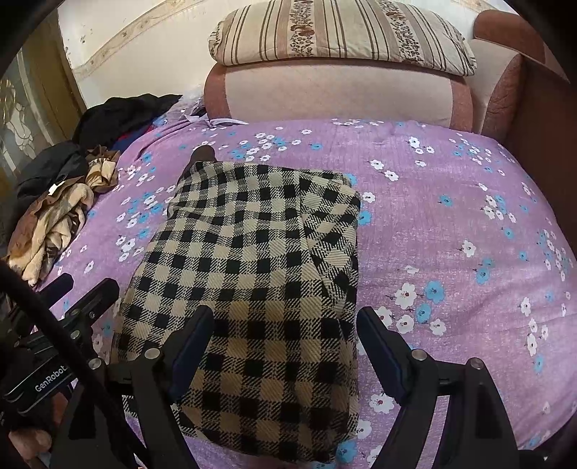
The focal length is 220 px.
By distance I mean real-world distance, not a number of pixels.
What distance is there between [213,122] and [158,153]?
0.643ft

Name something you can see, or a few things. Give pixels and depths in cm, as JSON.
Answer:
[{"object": "pink headboard", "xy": [335, 94], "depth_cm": 46.1}, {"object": "purple flowered bedspread", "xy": [451, 224], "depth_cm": 24.1}, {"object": "checked garment", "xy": [260, 260], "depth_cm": 18.8}]

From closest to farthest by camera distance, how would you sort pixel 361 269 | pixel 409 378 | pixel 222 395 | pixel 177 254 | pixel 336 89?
1. pixel 409 378
2. pixel 222 395
3. pixel 177 254
4. pixel 361 269
5. pixel 336 89

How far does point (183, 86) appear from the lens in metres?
0.697

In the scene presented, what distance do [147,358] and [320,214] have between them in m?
0.181

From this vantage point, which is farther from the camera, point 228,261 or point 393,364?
point 228,261

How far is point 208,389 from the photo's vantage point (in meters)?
0.126

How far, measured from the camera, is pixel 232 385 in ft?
0.416

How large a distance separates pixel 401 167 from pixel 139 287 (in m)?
0.404

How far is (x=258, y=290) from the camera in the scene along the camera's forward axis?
16.8cm

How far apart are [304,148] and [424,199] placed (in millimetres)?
234

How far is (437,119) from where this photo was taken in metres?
0.428

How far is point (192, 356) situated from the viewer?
0.257 feet

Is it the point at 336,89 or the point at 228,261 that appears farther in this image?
the point at 336,89

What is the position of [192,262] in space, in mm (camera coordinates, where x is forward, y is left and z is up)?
(191, 85, -13)

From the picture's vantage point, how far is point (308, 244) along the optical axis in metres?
0.180

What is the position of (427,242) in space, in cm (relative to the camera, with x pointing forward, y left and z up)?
(23.3, -17.5, 0.7)

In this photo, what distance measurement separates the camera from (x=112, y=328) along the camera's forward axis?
205mm
